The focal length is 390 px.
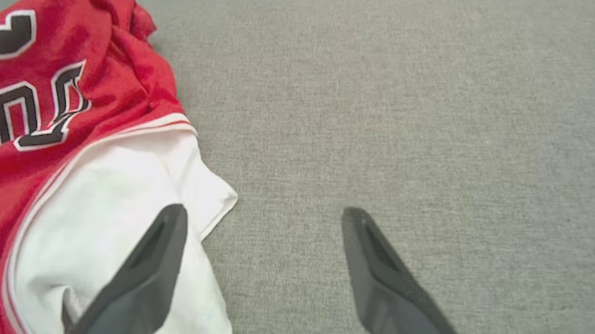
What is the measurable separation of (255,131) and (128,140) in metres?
0.074

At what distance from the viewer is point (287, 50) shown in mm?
285

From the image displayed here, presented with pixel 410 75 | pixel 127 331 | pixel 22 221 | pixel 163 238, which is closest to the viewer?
pixel 127 331

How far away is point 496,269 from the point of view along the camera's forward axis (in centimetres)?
17.5

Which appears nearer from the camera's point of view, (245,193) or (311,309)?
(311,309)

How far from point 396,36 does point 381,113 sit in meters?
0.088

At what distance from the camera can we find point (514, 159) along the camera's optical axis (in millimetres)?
215

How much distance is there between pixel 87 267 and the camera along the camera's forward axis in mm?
147

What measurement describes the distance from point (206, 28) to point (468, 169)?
22.3 cm

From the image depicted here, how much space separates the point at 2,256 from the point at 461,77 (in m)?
0.269

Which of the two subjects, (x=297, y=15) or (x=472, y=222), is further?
(x=297, y=15)

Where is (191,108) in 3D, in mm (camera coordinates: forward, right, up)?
(242, -67, 37)

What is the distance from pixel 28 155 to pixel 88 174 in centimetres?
5.0

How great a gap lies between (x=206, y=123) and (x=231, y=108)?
20 millimetres

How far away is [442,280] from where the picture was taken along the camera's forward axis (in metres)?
0.172

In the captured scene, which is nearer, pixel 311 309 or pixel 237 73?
pixel 311 309

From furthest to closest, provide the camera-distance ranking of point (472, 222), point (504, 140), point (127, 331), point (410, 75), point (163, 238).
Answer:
point (410, 75), point (504, 140), point (472, 222), point (163, 238), point (127, 331)

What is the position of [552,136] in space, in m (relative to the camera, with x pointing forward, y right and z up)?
(0.227, 0.137, 0.017)

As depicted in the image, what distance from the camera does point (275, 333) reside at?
15.7 cm

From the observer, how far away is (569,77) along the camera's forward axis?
262 millimetres

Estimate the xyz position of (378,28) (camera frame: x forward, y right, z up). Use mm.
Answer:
(305, 60, 105)

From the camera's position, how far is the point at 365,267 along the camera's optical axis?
0.291ft

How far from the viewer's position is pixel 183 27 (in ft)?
1.040
